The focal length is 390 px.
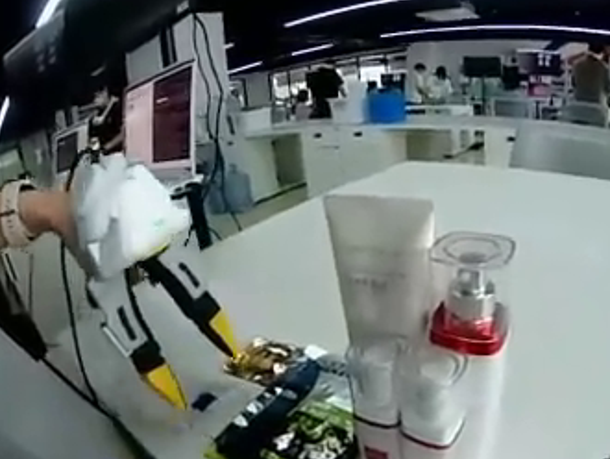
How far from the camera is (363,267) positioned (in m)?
0.193

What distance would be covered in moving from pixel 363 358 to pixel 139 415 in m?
0.269

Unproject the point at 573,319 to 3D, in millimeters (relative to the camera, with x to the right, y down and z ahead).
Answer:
(285, 88, 336)

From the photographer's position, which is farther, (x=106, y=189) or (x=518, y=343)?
(x=518, y=343)

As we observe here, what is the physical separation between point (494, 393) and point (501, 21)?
19.488 feet

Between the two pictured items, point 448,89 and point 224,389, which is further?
point 448,89

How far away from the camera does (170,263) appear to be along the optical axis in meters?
0.311

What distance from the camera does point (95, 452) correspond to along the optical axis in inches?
11.17

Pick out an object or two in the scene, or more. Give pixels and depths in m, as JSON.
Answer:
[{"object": "white tube", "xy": [381, 271], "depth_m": 0.186}, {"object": "pump bottle", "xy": [470, 328], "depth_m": 0.161}]

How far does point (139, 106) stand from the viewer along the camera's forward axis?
84.7 centimetres

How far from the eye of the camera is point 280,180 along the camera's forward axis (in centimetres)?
417.1

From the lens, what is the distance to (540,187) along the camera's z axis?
2.738 ft

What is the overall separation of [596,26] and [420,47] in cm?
260.4

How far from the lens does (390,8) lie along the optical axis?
15.788 ft

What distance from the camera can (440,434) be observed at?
15.1cm

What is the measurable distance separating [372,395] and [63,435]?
0.345 meters

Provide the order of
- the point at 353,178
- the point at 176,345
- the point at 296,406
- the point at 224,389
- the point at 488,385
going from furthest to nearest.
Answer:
1. the point at 353,178
2. the point at 176,345
3. the point at 224,389
4. the point at 296,406
5. the point at 488,385

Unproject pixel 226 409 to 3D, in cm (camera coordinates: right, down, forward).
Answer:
(-7.5, 15.5, 31.5)
